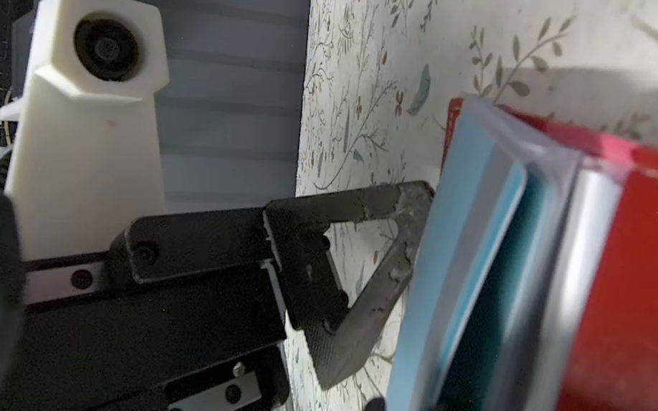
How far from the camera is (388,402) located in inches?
4.41

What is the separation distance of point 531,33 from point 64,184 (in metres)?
0.139

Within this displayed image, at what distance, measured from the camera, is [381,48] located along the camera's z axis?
10.05 inches

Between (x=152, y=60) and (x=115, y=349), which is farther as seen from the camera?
(x=152, y=60)

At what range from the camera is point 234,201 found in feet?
2.203

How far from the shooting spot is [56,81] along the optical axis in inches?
6.13

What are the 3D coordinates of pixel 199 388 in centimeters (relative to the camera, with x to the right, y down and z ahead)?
(-3.9, 5.3, 16.9)

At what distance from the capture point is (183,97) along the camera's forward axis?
63.4 cm

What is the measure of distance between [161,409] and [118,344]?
2.1cm

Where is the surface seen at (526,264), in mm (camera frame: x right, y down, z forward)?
(33, 9, 77)

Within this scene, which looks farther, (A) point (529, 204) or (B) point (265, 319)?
(B) point (265, 319)

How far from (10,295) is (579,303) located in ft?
0.260

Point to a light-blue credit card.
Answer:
(436, 267)

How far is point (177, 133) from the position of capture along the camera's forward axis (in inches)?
25.30

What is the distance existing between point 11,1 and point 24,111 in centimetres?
38.3

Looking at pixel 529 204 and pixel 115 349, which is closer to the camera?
pixel 529 204

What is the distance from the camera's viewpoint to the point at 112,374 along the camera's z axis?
0.486ft

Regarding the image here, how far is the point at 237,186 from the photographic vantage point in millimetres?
668
